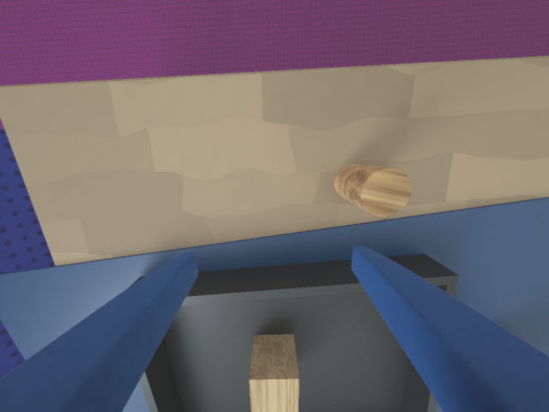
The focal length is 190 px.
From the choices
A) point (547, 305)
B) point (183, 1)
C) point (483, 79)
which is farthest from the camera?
point (183, 1)

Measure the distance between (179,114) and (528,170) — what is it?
304 millimetres

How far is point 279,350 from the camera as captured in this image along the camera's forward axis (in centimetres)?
18.8

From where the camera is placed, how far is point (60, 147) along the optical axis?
0.532 feet

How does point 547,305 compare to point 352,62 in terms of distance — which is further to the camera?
point 352,62

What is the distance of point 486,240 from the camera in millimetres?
182

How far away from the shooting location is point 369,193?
0.383 feet

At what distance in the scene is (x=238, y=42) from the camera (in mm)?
778

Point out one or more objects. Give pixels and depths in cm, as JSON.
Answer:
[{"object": "cylinder", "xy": [374, 188], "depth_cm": 11.6}, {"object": "block", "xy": [274, 374], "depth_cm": 16.7}, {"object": "tray", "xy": [321, 326], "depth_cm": 20.2}]

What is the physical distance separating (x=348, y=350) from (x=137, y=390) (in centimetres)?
25.0

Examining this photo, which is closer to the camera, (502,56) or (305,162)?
(305,162)

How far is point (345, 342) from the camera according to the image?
208 mm

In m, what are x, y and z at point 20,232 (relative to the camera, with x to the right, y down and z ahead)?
(-0.499, 0.051, 0.377)

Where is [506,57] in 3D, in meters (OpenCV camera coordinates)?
(0.960, -0.616, 0.796)

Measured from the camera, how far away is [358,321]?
0.201m

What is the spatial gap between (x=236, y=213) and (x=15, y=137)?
0.628 feet

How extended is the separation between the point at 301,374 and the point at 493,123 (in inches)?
12.07

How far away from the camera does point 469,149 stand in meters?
0.165
